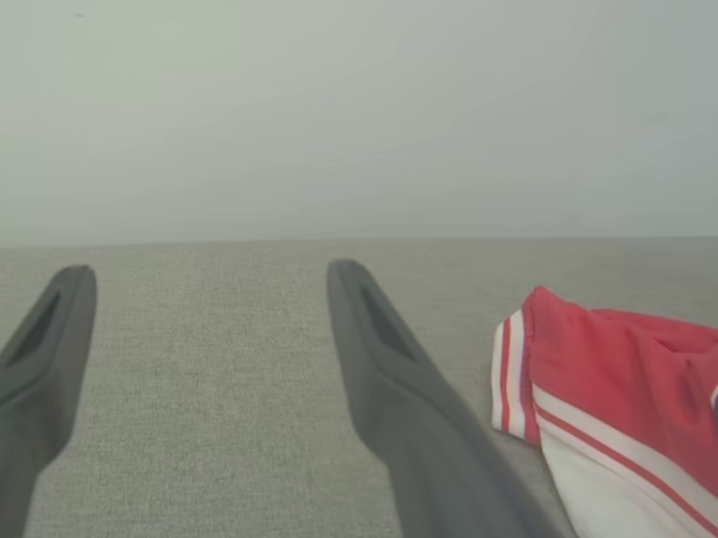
Prompt: Does the spot at (317, 220) appear deeper in the image than the spot at (580, 450)? True or false?
Response: true

Prompt: The spot at (346, 8): how much farther than the spot at (154, 427) in centimeters? Round it.
Response: Around 30 centimetres, I think.

Prompt: How much is the distance from the spot at (346, 8) to the spot at (311, 56) in centimeters? Round it.
Response: Best guess: 6 centimetres.

Prompt: Tell me the distance between the spot at (317, 220) and the spot at (580, 450). Give it in centimeters. Round it.
Response: Roughly 44 centimetres.

Prompt: What's the depth of the spot at (32, 83) in this frame in centimeters? Round it.
Response: Close to 53 centimetres.

Prompt: Checking: how far is the spot at (226, 300) from the spot at (32, 83) in centimeters? Round it.
Response: I'd say 34 centimetres.

